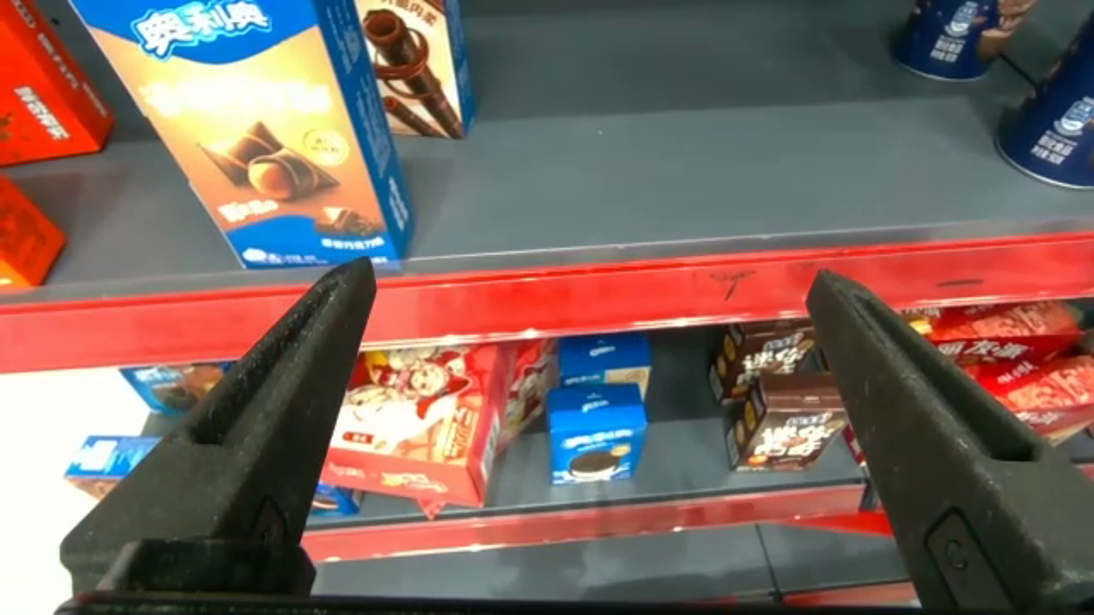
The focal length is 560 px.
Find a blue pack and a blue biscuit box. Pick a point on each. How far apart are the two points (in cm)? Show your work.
Blue pack: pixel (173, 386), depth: about 64.0 cm
Blue biscuit box: pixel (594, 412), depth: about 56.3 cm
Offset across the image: about 47.8 cm
Depth offset = 64.0 - 56.3 = 7.7 cm
Distance = sqrt(offset across the image^2 + depth offset^2) = sqrt(47.8^2 + 7.7^2) = 48.4 cm
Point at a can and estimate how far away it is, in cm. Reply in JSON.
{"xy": [954, 35], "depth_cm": 38.4}
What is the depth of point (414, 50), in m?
0.332
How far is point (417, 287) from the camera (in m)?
0.302
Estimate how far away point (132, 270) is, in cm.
30.3
